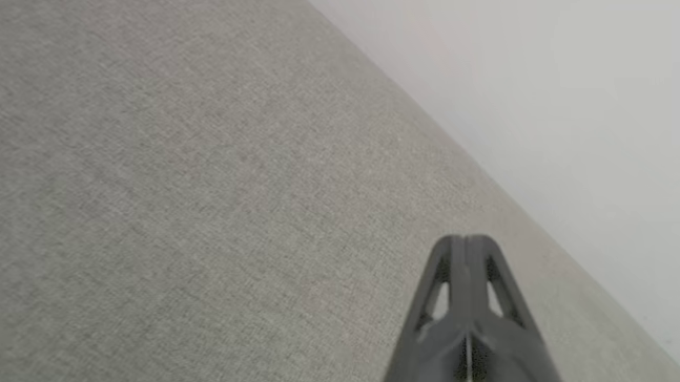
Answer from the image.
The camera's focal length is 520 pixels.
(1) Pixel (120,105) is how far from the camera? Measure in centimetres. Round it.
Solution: about 25 cm
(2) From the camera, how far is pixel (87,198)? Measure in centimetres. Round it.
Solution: about 21 cm
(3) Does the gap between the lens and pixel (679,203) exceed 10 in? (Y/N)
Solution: Y
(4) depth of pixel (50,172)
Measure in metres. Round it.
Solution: about 0.21 m
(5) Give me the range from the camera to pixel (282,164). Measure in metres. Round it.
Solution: about 0.28 m
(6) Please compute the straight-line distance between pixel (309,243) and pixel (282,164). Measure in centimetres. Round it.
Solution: about 5 cm
